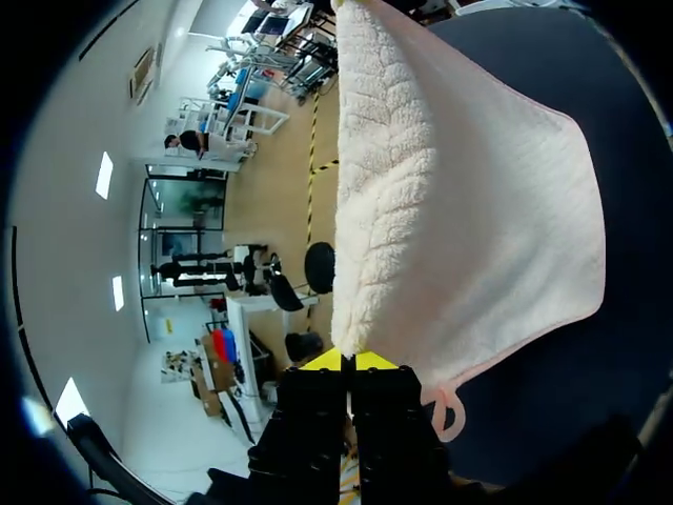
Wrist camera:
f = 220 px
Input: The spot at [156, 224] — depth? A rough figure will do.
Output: 132 in, roughly.
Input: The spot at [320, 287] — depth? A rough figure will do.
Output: 50 in, roughly.
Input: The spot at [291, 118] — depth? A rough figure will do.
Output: 88 in, roughly.
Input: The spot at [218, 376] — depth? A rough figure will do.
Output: 83 in, roughly.
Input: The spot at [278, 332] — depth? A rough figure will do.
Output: 97 in, roughly.
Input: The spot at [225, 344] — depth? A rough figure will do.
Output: 58 in, roughly.
